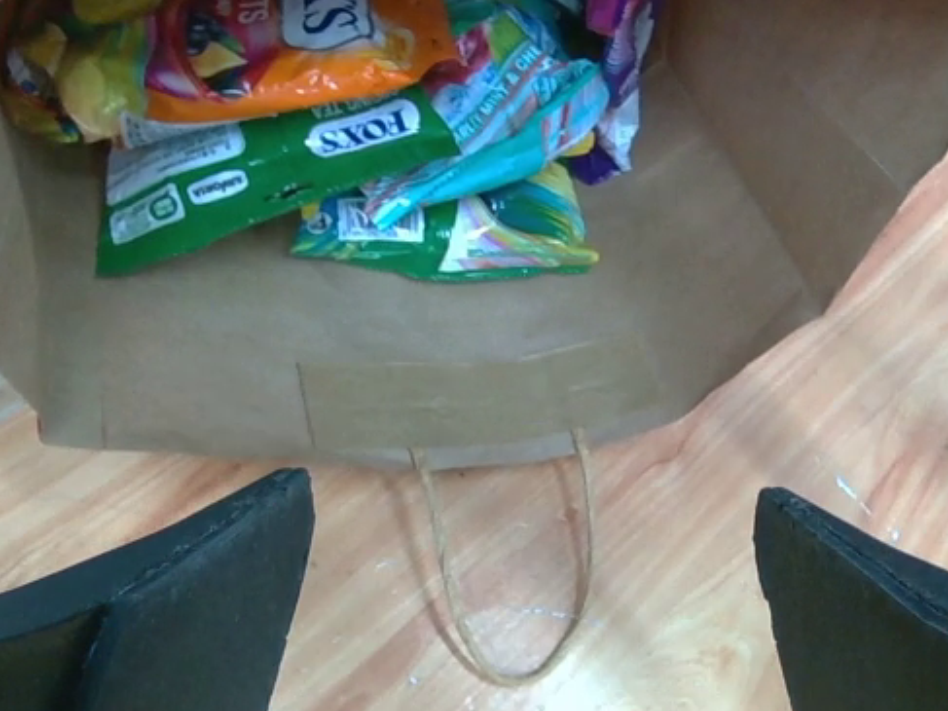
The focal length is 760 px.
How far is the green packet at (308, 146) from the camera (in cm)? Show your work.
Actual size: about 13.2 cm
Endpoints: (102, 218), (431, 104)
Size in the image = sqrt((431 - 102)^2 + (218 - 104)^2) = 348 px
Distance from the camera = focal length * actual size / size in the image = 760 * 13.2 / 348 = 28.8 cm
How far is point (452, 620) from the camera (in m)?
0.303
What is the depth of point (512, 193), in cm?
34.4
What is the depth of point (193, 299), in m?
0.291
